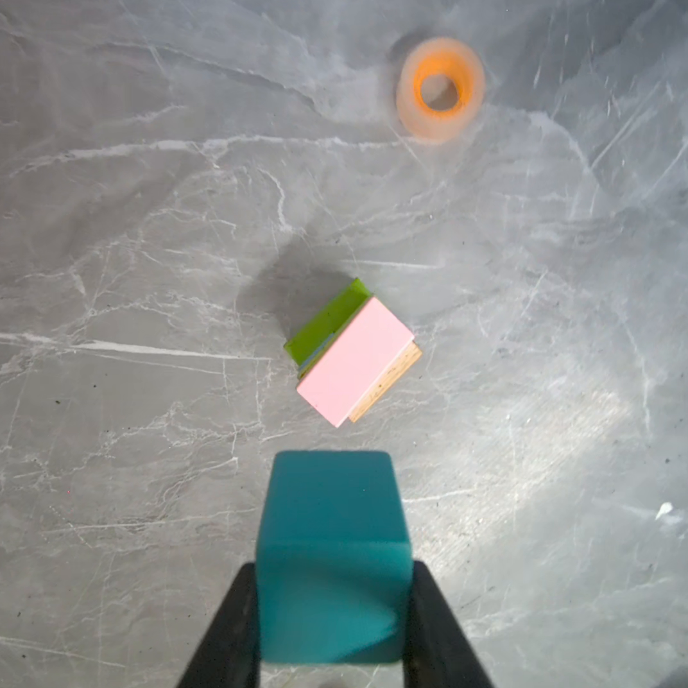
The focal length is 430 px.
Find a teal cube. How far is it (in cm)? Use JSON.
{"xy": [333, 555], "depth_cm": 8.3}
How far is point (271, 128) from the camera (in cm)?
28.2
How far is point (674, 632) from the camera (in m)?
0.310
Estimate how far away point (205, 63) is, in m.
0.279
